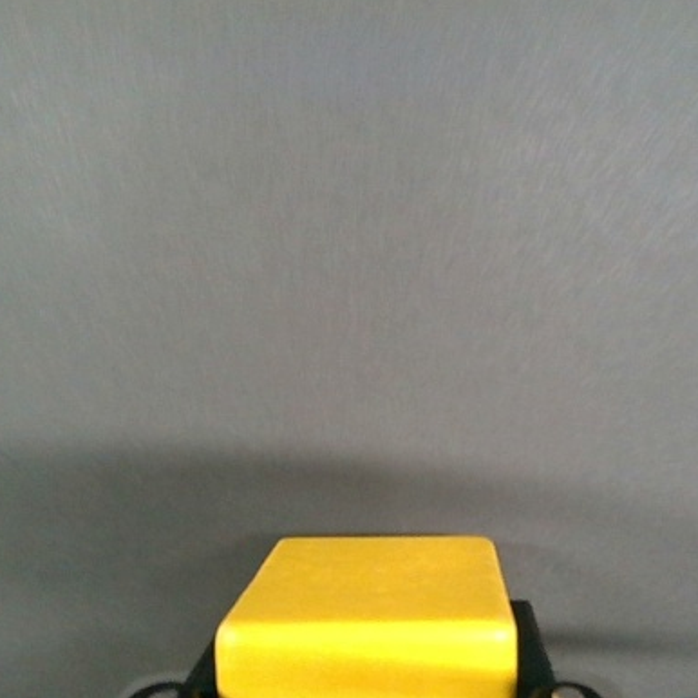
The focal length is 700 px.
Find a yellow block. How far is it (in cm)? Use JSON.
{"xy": [366, 650], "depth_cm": 11.2}
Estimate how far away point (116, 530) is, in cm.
17.8
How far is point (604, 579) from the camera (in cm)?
18.0
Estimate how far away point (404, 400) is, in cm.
17.6
